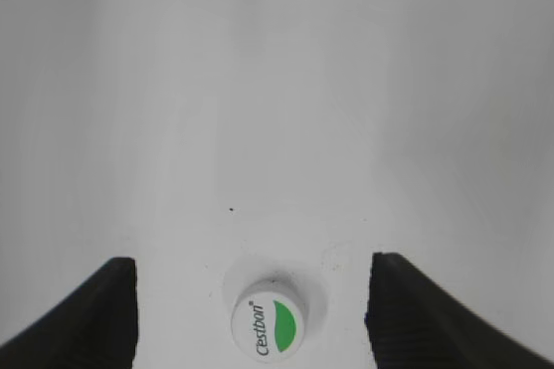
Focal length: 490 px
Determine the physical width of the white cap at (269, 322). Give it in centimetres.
2.9cm.

